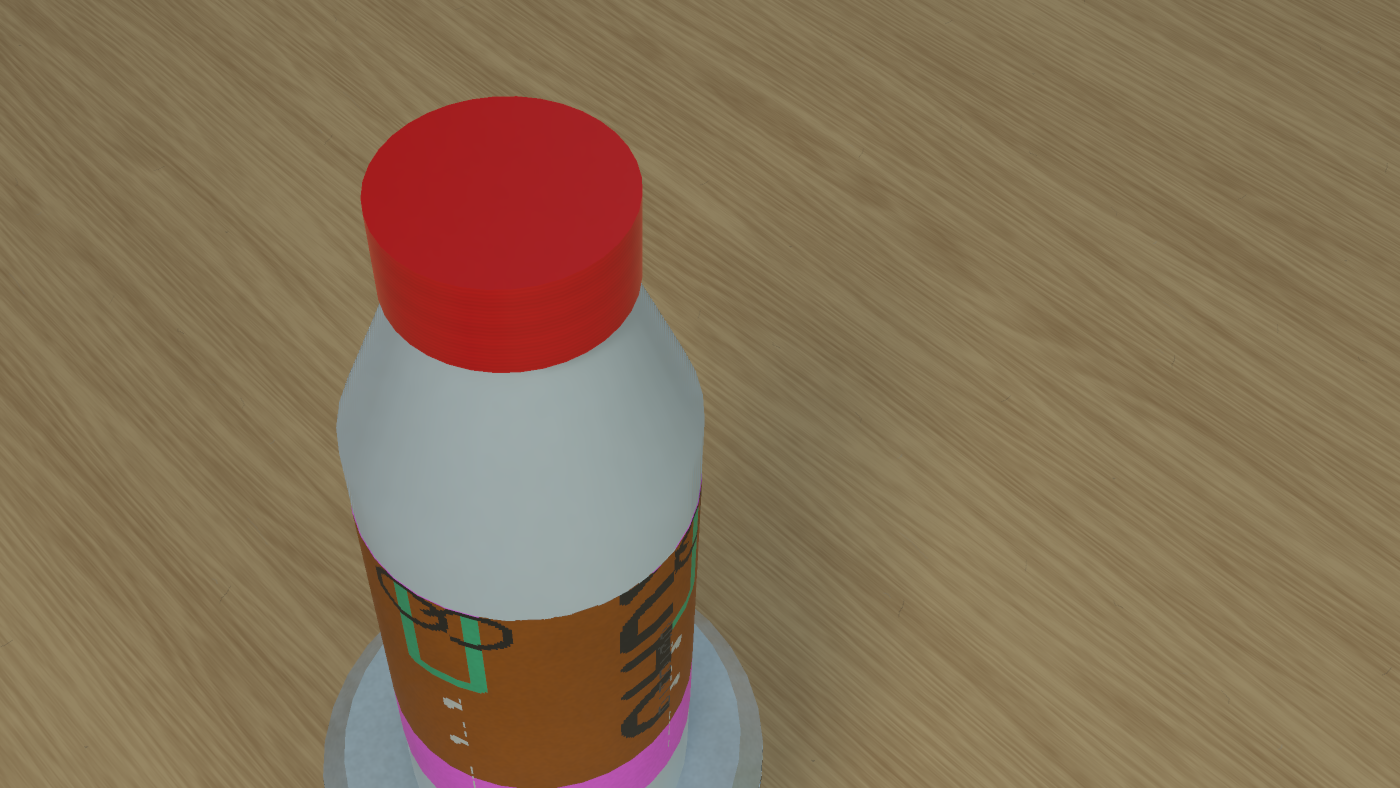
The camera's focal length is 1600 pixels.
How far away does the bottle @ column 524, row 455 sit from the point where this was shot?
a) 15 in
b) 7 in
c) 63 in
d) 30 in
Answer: b
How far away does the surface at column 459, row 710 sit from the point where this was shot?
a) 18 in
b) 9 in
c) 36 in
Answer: b
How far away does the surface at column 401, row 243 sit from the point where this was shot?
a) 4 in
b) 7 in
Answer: b
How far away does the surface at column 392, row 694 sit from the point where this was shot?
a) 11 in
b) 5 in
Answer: a
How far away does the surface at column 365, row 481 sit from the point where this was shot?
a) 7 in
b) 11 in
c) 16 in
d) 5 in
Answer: a
